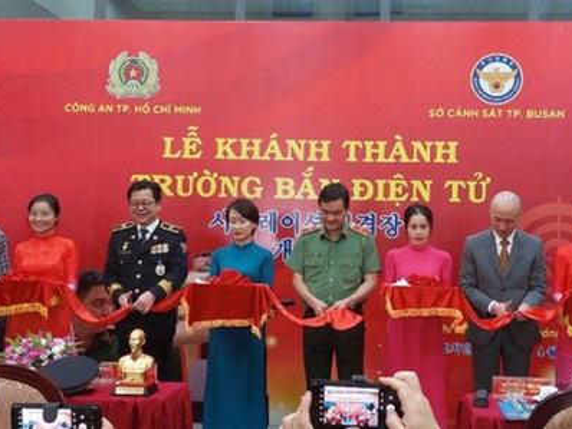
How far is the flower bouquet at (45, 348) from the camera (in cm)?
320.3
